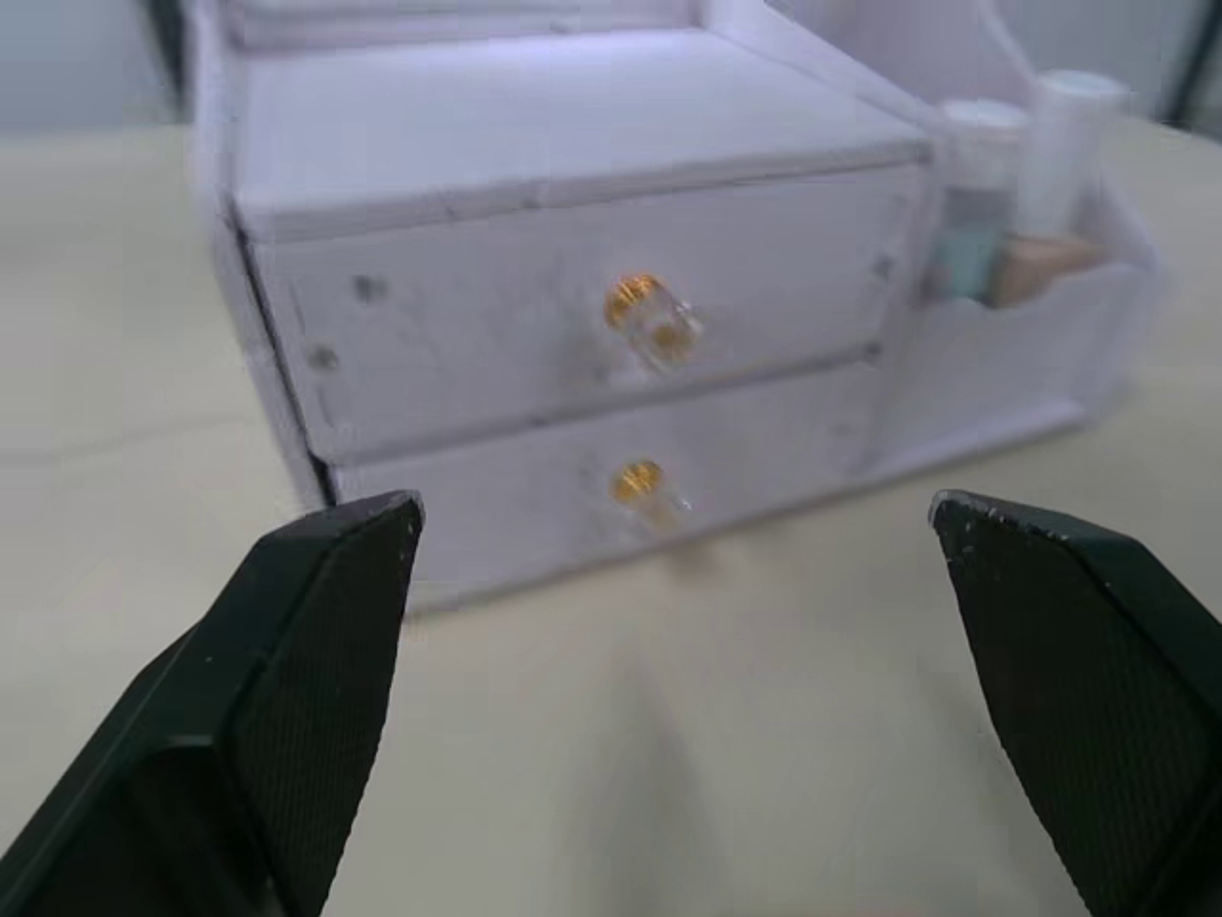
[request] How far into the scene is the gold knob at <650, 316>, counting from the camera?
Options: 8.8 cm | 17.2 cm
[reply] 17.2 cm
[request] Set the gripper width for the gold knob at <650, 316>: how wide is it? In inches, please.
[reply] 0.6 in
